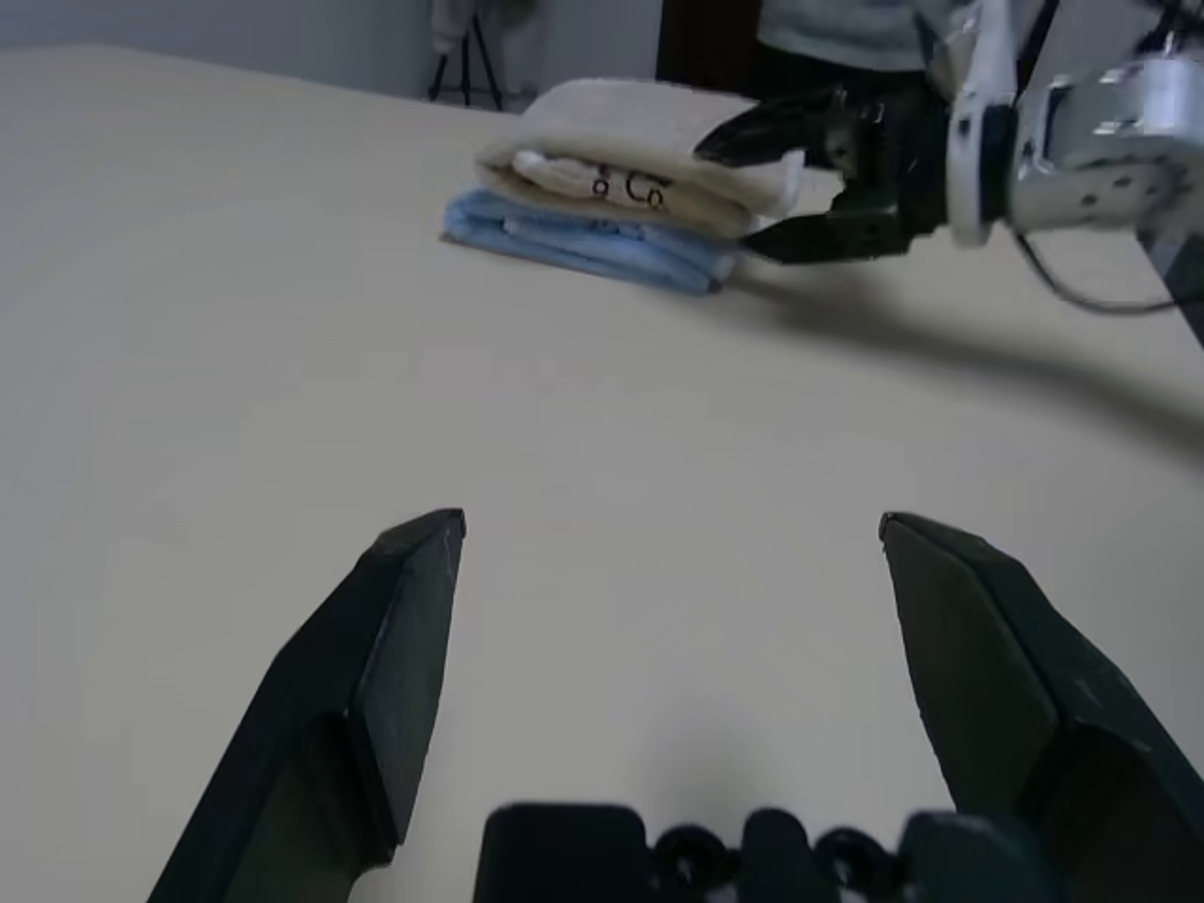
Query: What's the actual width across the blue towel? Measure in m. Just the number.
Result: 0.032
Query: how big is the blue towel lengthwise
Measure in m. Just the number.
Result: 0.199
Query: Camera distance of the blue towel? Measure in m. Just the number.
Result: 0.487
